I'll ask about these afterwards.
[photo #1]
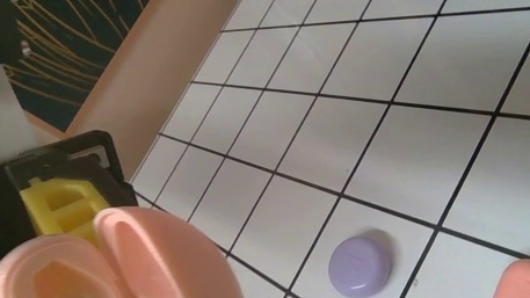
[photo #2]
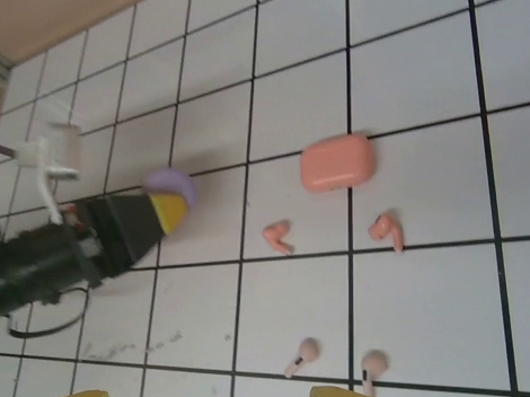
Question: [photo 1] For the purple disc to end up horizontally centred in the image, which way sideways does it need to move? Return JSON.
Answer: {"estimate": "left"}

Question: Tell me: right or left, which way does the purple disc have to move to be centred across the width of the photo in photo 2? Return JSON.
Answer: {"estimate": "right"}

